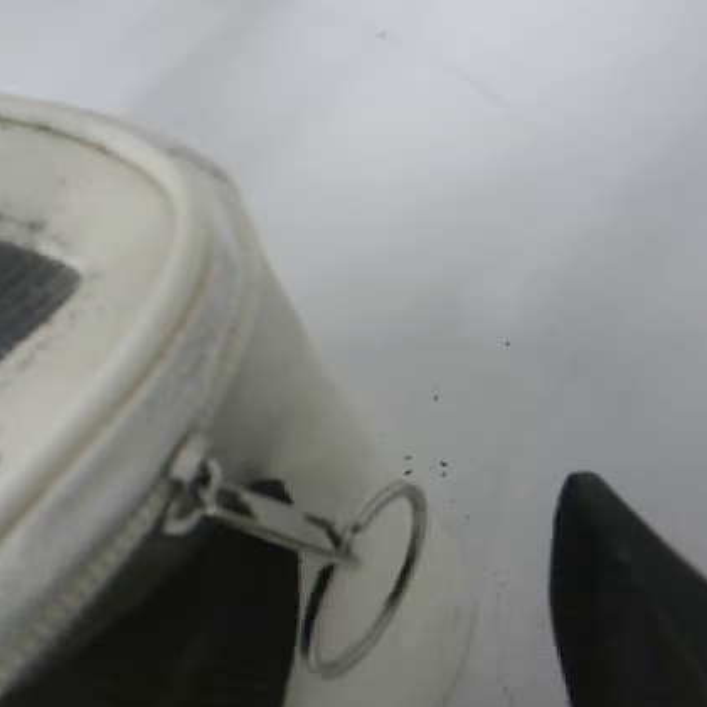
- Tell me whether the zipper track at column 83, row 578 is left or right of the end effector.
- Left.
